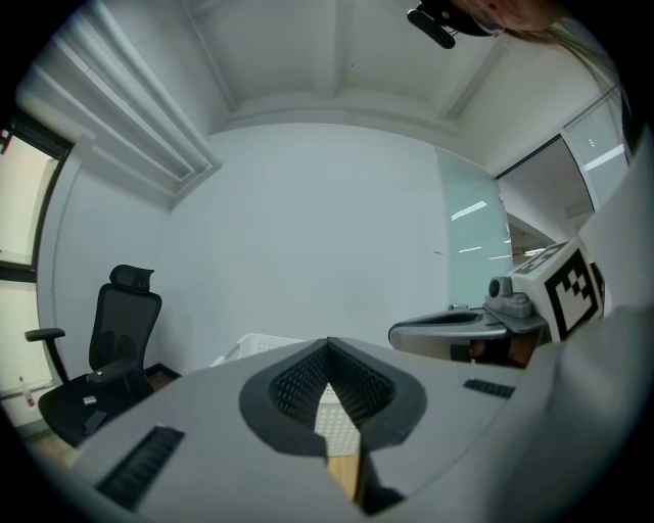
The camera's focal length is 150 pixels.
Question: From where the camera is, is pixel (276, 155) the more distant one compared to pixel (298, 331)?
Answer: yes

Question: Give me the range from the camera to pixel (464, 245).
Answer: about 1030 millimeters

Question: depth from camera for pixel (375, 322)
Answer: about 964 millimeters

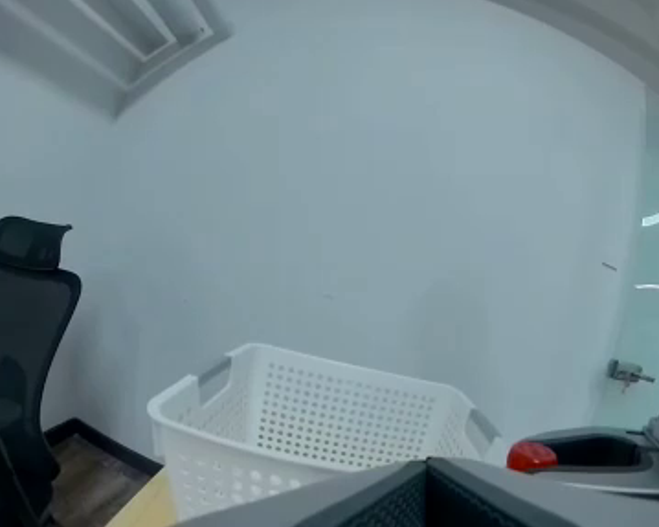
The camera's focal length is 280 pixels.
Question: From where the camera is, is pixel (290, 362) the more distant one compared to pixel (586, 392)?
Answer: no

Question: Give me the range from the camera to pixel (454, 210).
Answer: about 908 millimeters

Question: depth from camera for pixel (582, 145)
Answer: about 823 millimeters

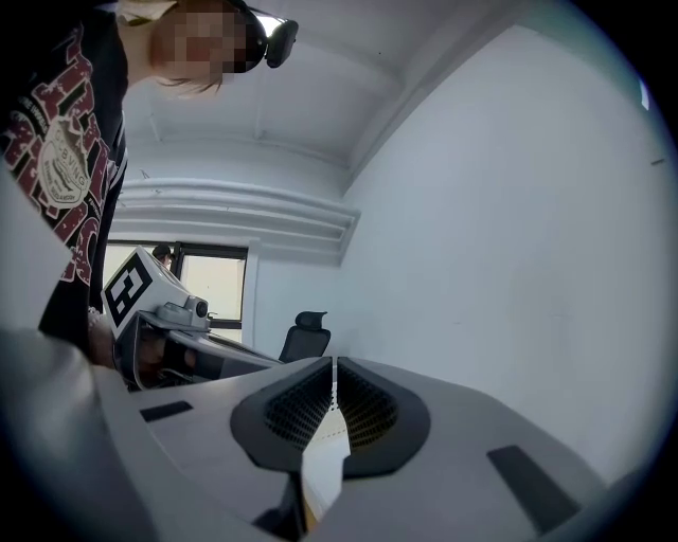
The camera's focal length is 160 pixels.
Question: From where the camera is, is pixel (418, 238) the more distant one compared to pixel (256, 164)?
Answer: no

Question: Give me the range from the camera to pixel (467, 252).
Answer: about 614 millimeters

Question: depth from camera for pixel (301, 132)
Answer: about 1725 millimeters

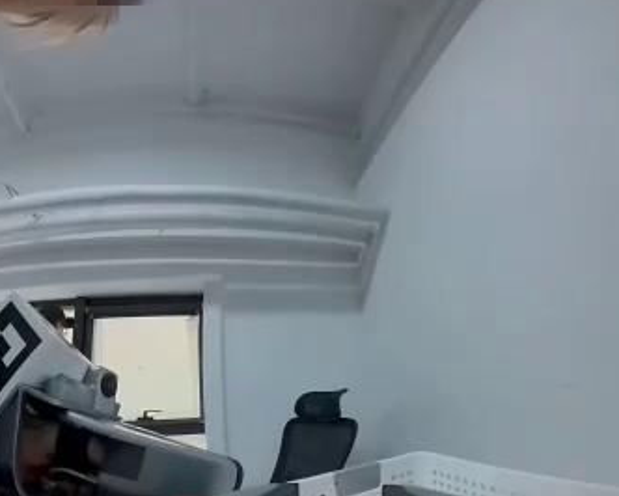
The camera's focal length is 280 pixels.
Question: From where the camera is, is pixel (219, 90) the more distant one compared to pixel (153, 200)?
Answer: yes

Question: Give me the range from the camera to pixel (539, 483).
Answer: about 168 millimeters

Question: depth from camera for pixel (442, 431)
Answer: about 915 millimeters

